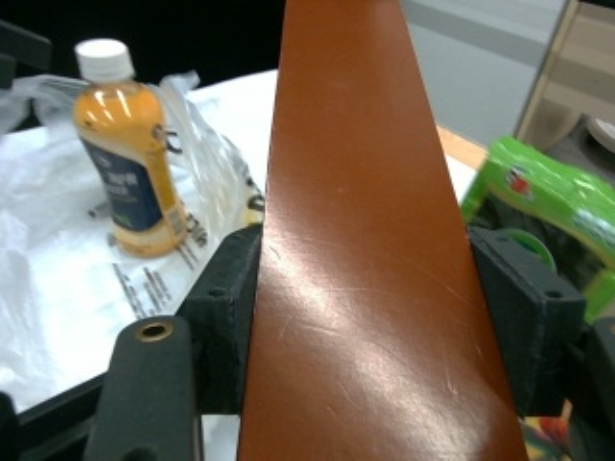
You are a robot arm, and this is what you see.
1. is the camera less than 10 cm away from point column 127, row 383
yes
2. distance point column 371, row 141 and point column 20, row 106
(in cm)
40.8
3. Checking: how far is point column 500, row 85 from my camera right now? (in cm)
138.2
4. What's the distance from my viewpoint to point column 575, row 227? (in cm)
22.6
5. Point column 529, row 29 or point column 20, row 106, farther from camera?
point column 529, row 29
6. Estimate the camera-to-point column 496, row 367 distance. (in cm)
7.7
